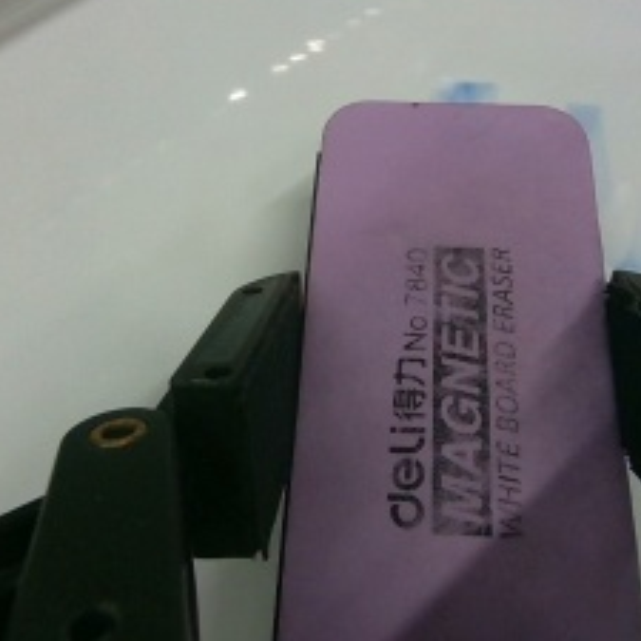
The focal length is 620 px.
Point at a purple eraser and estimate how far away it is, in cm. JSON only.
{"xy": [460, 537], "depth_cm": 7.7}
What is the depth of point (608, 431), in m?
0.083
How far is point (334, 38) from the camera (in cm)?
16.5
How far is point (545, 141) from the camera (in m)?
0.103
